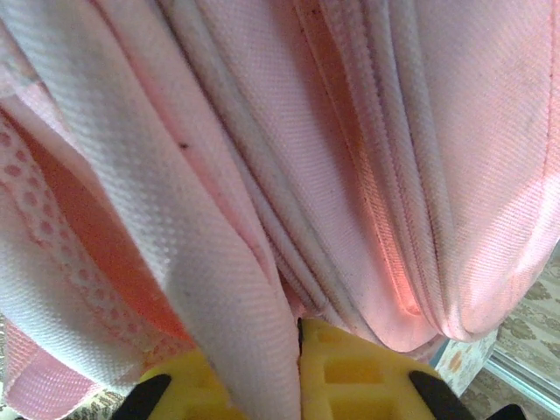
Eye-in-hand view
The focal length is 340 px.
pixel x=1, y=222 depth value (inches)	2.6
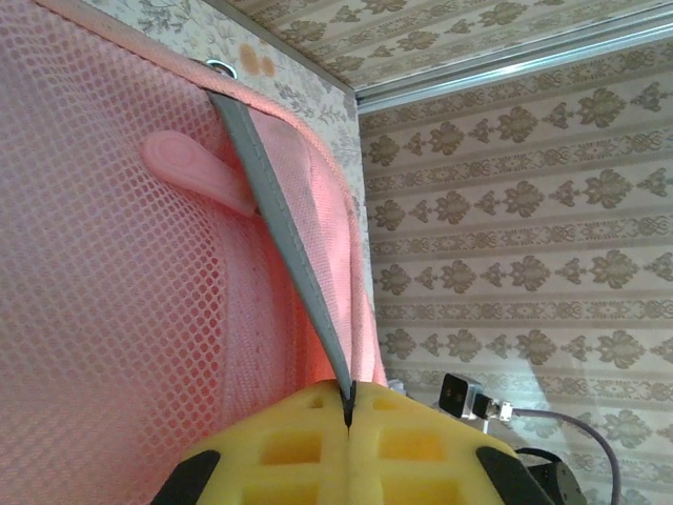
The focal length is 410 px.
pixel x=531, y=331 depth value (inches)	30.6
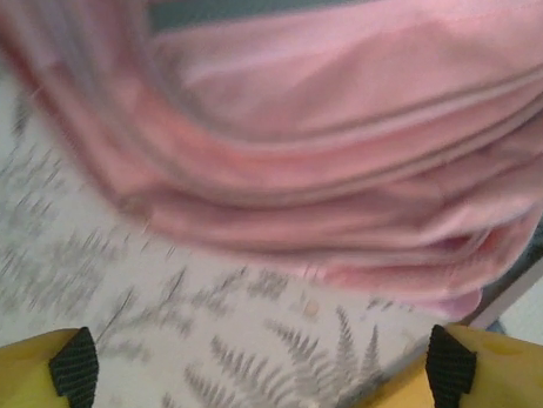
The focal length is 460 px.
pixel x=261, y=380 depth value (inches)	9.9
